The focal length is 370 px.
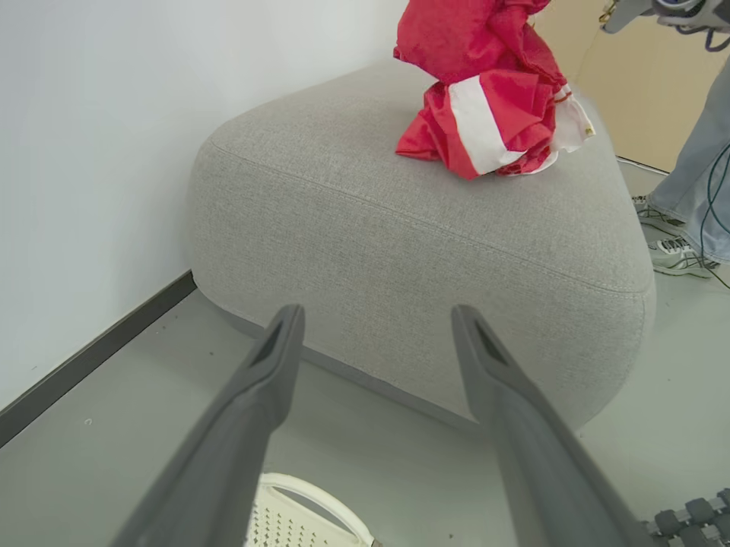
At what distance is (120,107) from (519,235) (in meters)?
0.468

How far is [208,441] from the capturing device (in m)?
0.067

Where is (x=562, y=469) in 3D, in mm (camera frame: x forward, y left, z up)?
(60, -33, -33)

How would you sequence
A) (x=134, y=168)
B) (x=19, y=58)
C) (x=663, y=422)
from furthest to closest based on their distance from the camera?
(x=663, y=422) > (x=134, y=168) > (x=19, y=58)

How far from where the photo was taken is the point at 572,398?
372 mm

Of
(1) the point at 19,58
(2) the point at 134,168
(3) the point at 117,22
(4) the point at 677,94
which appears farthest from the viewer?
(4) the point at 677,94

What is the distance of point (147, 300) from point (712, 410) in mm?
1013

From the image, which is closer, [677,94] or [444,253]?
[444,253]

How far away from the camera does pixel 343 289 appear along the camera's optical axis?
0.409m

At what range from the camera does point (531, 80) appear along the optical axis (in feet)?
1.125

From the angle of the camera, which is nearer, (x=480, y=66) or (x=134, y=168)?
(x=480, y=66)

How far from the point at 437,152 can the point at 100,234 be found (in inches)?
17.03

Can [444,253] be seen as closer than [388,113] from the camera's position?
Yes

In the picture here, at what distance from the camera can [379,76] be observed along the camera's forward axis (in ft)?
2.070

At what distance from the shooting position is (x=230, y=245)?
1.460 ft

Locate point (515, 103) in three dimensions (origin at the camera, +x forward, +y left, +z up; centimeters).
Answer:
(34.5, -14.4, 16.3)

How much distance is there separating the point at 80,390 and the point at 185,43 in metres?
0.481

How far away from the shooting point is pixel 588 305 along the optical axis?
0.331 meters

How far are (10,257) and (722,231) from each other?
1.438 metres

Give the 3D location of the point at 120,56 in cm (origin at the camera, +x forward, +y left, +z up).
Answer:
(40.7, 27.0, 24.0)

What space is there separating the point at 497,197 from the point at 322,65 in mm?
572

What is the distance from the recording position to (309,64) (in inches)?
28.42

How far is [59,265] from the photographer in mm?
449
